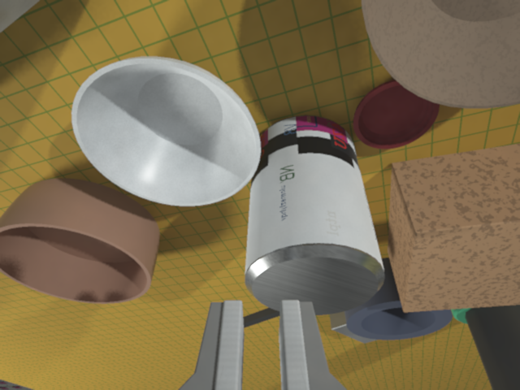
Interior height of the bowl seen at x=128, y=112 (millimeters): 35 mm
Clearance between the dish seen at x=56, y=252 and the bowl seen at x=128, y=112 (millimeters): 53 mm
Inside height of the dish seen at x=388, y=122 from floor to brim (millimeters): 7 mm
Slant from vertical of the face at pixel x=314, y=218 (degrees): 0 deg
